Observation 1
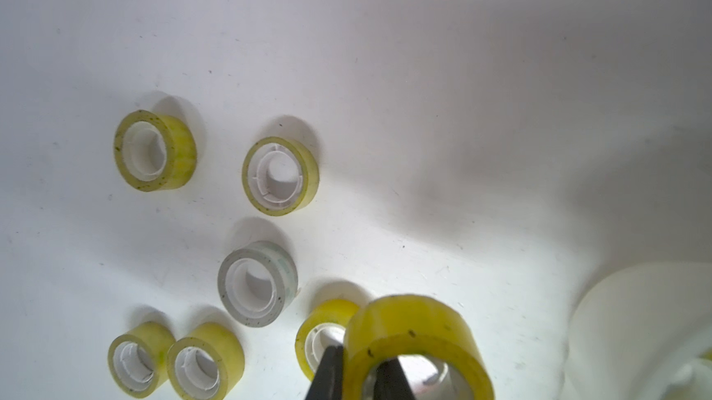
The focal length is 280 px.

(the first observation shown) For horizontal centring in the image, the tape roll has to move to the right.
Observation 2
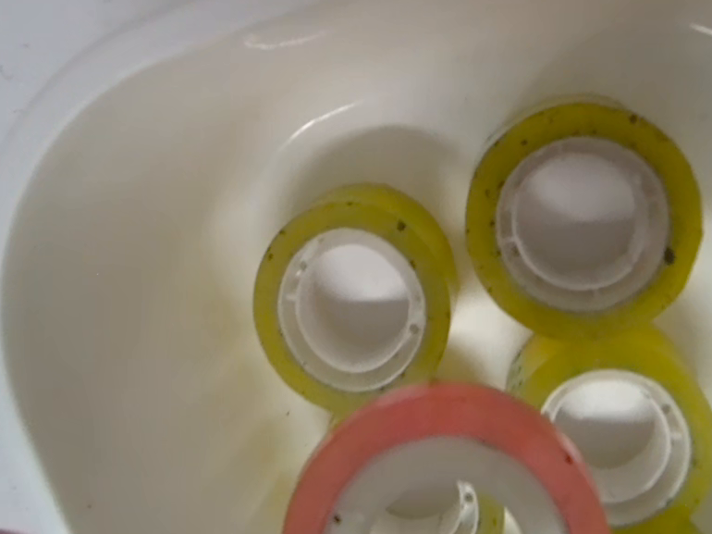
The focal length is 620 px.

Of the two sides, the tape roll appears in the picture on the right.
